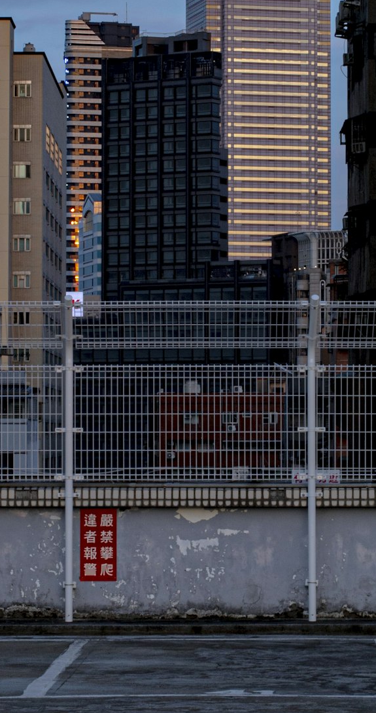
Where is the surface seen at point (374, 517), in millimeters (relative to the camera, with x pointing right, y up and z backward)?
(2183, -1881, -18643)

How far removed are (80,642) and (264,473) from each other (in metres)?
3.08

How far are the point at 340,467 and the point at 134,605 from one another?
9.52 feet

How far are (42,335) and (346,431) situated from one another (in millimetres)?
3729

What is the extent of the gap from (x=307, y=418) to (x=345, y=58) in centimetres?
4386

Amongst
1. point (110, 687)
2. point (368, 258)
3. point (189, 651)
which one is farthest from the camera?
point (368, 258)

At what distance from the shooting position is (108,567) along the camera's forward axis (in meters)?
18.6

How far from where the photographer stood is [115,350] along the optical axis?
18.2 m

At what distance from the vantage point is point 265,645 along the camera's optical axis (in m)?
17.0

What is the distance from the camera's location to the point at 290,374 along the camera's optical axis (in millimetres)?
18509

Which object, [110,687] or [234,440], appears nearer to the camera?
[110,687]

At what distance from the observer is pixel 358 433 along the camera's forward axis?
1856 cm

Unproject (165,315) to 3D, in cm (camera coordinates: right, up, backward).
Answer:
(-26, 47, -1840)

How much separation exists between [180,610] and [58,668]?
3659 millimetres

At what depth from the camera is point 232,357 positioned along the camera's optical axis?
1807 centimetres

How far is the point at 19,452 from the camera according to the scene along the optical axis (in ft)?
60.8

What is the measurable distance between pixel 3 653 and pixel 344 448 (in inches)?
188

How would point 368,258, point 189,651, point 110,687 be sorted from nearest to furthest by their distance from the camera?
1. point 110,687
2. point 189,651
3. point 368,258

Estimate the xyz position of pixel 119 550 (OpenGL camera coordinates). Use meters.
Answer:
(-0.80, -2.26, -18.61)

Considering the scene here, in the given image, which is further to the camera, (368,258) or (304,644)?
(368,258)

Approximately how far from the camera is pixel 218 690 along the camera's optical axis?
45.0 ft

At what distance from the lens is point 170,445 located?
1865 centimetres
